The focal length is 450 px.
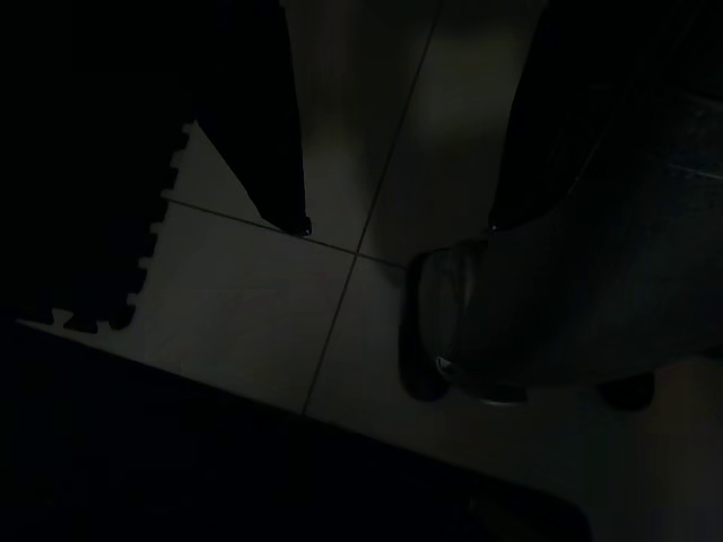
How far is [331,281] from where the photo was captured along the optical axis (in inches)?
25.93

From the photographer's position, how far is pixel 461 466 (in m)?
0.58

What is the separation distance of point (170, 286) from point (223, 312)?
0.10 m

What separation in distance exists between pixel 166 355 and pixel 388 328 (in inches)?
12.78

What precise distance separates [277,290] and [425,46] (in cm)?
47.6

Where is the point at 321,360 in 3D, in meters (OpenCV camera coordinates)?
(-0.059, 0.112, 0.630)

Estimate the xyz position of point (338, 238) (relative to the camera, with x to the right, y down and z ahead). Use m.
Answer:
(-0.038, -0.064, 0.676)

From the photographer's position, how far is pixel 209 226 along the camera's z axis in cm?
69.6

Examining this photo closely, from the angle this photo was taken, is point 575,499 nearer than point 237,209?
Yes

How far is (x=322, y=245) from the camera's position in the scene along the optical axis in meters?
0.67

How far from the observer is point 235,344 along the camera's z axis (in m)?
0.64

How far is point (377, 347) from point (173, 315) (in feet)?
1.01

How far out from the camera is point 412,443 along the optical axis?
23.45 inches

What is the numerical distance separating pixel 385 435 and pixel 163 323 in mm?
363

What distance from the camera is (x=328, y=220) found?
2.246 ft

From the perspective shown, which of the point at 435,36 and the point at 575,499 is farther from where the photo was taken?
the point at 435,36

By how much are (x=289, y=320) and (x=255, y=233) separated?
14.9cm

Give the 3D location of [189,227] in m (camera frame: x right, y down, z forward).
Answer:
(-0.274, -0.085, 0.699)

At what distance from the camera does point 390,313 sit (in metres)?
0.64

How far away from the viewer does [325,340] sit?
2.091 feet
